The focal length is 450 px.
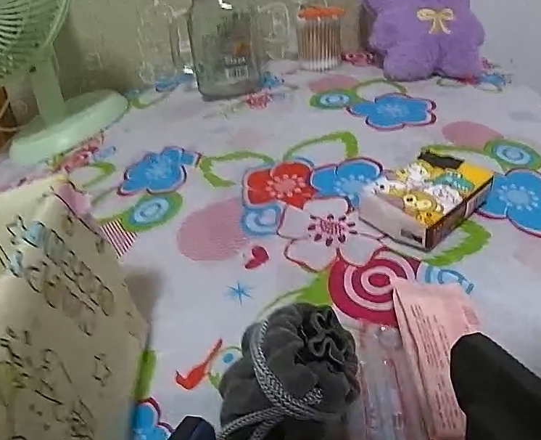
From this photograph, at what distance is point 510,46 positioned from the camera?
0.584 meters

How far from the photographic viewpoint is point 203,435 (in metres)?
0.105

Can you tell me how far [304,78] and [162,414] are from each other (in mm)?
429

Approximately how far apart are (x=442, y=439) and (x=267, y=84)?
0.461m

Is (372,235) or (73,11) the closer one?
(372,235)

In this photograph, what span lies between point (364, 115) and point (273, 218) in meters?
0.172

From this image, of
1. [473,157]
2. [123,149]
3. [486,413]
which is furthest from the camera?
[123,149]

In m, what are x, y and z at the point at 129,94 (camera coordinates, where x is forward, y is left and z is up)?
(0.608, 0.209, 0.183)

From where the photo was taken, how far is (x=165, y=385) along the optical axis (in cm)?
19.8

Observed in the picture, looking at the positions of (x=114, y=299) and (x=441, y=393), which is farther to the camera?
(x=114, y=299)

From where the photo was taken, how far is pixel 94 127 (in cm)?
50.7

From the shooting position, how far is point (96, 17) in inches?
22.43

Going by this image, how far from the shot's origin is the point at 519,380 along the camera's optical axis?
66mm

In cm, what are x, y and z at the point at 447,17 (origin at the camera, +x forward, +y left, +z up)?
(44.7, -18.4, 24.1)

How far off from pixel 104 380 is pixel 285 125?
11.71 inches

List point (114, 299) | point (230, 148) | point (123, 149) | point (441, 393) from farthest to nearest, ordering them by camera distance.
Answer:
point (123, 149)
point (230, 148)
point (114, 299)
point (441, 393)

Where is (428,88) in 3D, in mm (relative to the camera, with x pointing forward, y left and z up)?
(454, -164, 149)

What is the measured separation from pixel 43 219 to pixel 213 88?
1.223ft

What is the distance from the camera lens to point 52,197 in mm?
161

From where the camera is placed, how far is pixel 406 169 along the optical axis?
27.0 cm

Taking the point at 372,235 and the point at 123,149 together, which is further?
the point at 123,149

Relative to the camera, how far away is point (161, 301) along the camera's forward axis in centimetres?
24.6

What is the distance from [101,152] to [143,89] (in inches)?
7.76
